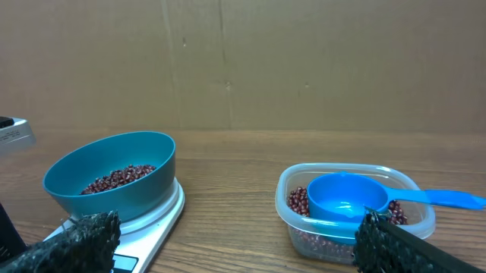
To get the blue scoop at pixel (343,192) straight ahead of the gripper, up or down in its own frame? down
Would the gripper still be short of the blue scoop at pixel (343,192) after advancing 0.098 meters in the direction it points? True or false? true
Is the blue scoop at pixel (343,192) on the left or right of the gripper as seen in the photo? right
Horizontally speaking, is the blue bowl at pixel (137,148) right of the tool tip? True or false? false
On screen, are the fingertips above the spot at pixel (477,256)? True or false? true
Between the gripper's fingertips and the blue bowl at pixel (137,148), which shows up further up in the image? the blue bowl at pixel (137,148)
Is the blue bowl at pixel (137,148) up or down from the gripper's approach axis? down
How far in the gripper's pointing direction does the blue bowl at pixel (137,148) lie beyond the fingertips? 30 centimeters
